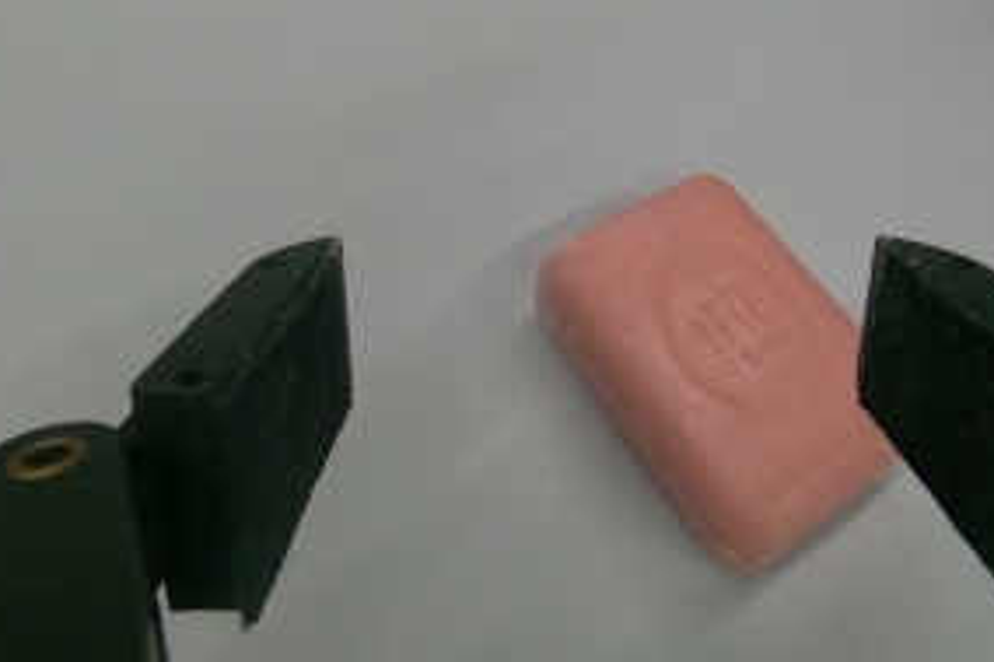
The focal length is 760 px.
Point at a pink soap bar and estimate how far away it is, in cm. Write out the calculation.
Pixel: (708, 338)
Edge pixels: (620, 213), (832, 510)
Size in pixels = √((832 - 620)² + (510 - 213)²) = 365 px
Physical size ≈ 7.5 cm
Distance from the camera = focal length × physical size / size in pixels = 760 × 7.5 / 365 = 15.6 cm
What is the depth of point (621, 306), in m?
0.16
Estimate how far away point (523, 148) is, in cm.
21.9
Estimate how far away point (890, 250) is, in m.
0.09
